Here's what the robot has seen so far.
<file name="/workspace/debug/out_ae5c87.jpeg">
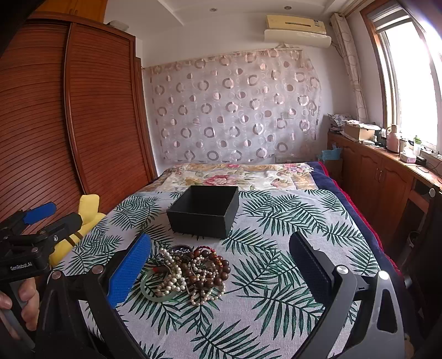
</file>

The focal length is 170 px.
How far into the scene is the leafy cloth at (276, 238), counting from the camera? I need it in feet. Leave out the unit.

1.0

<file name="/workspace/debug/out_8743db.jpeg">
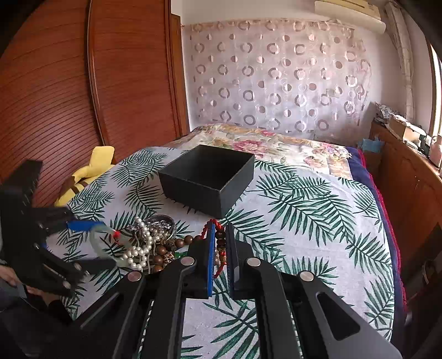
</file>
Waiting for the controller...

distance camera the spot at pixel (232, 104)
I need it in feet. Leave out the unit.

6.6

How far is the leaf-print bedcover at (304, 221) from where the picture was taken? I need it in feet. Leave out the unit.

0.8

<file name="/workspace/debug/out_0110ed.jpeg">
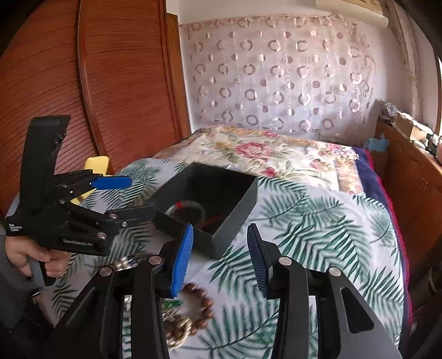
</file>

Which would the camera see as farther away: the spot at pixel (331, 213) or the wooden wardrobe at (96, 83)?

wooden wardrobe at (96, 83)

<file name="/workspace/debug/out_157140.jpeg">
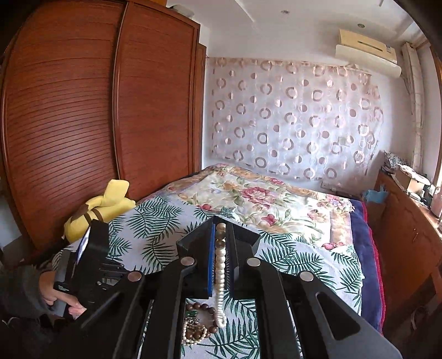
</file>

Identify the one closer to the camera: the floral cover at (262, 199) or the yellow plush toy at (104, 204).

yellow plush toy

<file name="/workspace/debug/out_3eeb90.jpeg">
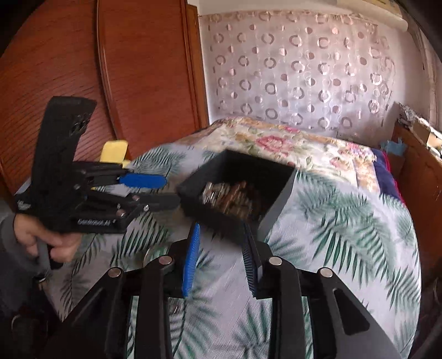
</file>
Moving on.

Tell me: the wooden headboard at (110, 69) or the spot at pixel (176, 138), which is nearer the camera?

wooden headboard at (110, 69)

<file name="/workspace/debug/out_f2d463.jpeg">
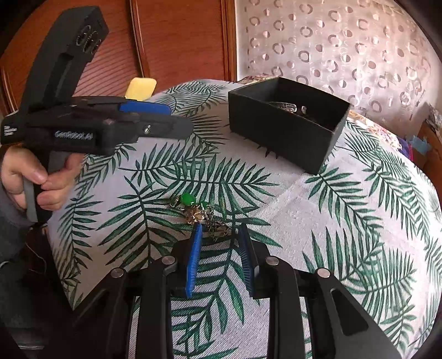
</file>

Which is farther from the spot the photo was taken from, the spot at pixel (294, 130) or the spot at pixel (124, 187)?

spot at pixel (124, 187)

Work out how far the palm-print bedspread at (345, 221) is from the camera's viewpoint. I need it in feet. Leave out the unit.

0.4

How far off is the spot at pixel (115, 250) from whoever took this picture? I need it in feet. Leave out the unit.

0.4

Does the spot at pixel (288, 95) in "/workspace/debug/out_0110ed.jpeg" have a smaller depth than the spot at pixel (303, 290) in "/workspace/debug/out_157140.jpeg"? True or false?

False

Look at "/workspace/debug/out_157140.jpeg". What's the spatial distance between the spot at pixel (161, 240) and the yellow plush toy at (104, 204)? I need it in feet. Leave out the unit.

1.4

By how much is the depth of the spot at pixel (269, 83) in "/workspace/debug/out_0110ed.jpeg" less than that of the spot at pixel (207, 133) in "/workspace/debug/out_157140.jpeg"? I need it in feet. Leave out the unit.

2.5

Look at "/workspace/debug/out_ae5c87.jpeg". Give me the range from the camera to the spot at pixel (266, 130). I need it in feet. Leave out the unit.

6.7

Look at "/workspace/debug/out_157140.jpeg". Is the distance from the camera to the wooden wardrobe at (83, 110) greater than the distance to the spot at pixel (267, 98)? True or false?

False

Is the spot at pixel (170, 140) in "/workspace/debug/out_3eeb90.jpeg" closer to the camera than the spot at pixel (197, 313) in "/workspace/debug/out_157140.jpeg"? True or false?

False

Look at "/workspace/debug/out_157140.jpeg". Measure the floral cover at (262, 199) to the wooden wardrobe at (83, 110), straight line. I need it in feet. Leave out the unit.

4.1

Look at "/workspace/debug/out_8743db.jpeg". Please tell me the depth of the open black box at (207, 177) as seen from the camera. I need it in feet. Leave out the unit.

1.2

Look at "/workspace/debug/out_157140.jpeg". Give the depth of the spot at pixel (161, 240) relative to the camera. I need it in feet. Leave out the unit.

1.3

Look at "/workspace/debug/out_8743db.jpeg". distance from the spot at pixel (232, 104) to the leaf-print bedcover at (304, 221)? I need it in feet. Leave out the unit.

6.8

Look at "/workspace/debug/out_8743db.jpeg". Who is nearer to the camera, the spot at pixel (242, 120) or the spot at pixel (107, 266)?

spot at pixel (107, 266)

